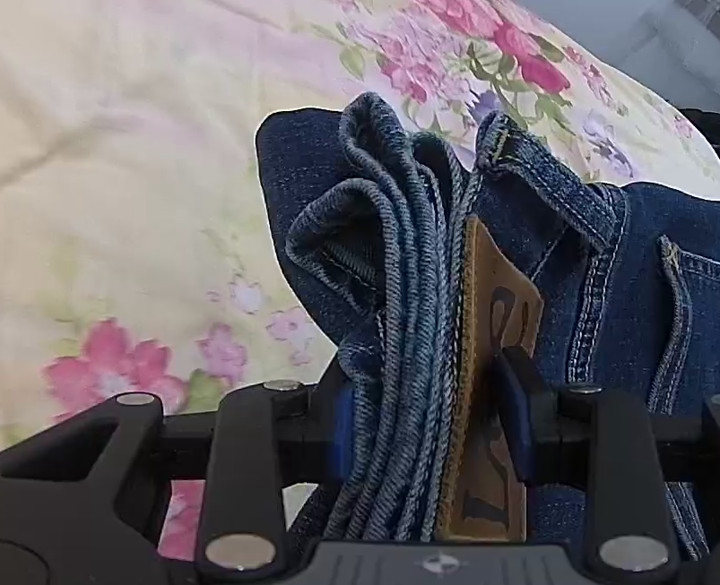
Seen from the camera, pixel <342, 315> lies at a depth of 13.9 cm.
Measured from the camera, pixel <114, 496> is 7.4 cm away.
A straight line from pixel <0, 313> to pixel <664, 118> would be 93.4 cm long.
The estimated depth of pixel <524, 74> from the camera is 70.0 cm.
